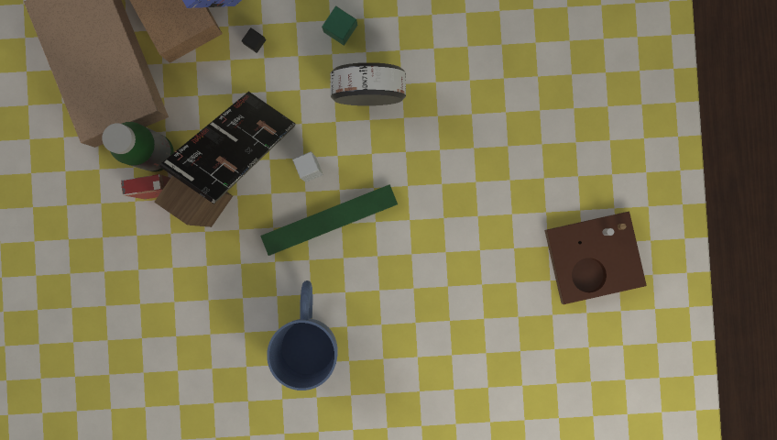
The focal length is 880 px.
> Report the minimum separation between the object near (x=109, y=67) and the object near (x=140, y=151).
0.9 cm
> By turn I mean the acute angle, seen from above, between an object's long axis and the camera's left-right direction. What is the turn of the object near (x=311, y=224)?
22°
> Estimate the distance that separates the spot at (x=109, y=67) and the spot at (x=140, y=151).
13.0 cm
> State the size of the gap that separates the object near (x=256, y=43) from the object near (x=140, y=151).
14.2 cm
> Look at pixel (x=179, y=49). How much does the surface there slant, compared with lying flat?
89°
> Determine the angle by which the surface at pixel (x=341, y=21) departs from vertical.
90°
